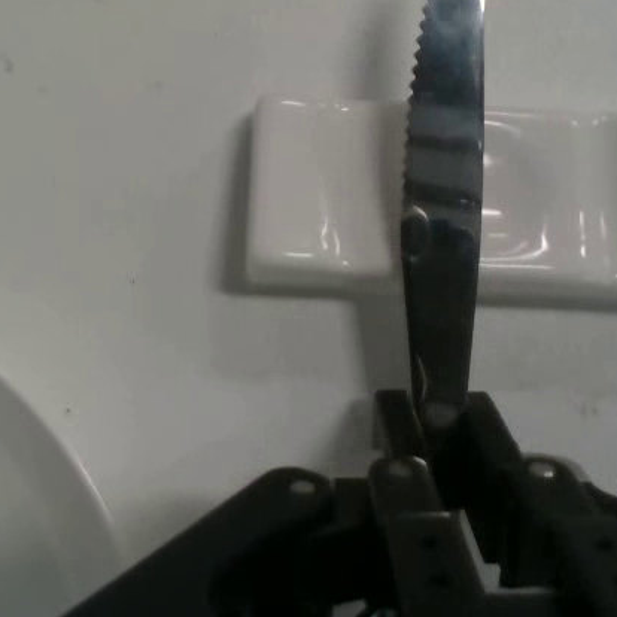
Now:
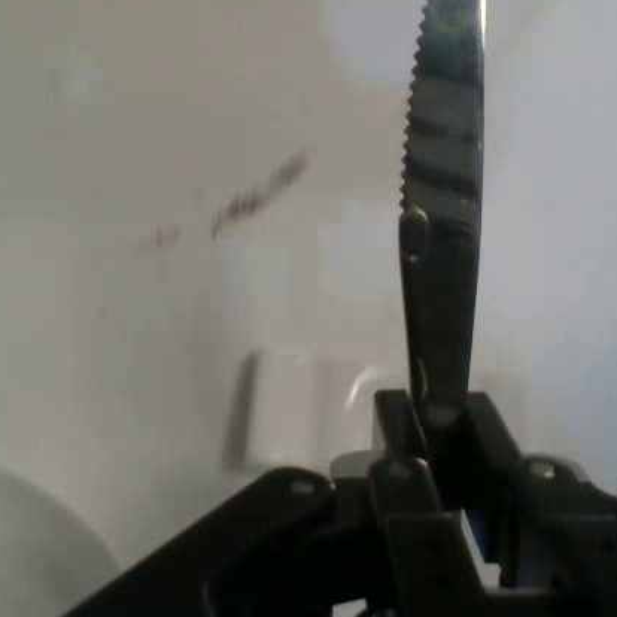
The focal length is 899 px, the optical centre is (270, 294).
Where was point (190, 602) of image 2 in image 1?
on the gripper
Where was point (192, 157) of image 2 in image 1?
out of view
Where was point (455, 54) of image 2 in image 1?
moved
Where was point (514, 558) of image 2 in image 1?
on the gripper
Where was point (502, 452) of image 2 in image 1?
on the gripper
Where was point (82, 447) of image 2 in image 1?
out of view
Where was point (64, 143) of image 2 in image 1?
out of view
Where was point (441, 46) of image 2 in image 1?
moved
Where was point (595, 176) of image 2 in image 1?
out of view
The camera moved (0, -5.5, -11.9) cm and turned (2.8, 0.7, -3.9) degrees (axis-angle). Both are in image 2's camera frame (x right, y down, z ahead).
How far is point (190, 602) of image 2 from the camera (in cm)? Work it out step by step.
Match in image 1: it moves with the camera, so can't triangulate
Depth ≈ 10.7 cm
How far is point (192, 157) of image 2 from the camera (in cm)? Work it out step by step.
Match in image 1: out of view, so can't triangulate
Depth ≈ 34.9 cm
